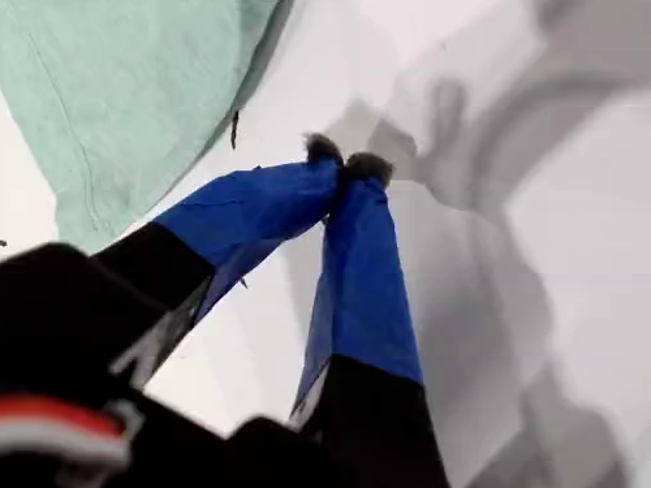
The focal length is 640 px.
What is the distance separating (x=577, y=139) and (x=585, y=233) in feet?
0.082

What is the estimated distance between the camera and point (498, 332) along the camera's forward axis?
0.193 metres

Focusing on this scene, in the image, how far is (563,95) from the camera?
16.2 centimetres

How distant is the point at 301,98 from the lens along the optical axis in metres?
0.209

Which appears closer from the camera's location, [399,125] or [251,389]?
[399,125]

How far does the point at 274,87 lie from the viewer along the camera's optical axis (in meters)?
0.215

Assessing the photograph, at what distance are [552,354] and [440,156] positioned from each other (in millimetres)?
66

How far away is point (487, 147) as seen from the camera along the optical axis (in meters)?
0.177

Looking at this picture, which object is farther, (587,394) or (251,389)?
(251,389)

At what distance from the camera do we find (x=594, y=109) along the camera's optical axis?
160 mm

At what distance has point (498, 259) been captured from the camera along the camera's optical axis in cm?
18.5

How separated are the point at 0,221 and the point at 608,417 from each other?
31.8cm

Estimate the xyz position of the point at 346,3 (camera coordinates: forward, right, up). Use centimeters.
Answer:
(19.0, 0.6, 7.2)

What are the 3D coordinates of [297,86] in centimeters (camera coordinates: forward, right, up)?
(20.9, -0.9, 5.2)

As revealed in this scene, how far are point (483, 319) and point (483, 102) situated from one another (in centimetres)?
6.5

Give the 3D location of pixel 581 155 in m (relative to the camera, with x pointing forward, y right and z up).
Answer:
(0.164, 0.066, 0.023)

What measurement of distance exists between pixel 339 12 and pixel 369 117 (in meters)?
0.033

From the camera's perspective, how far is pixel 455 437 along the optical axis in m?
0.213

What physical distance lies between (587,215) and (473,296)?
4.2 centimetres

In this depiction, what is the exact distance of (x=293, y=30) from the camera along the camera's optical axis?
0.669 ft
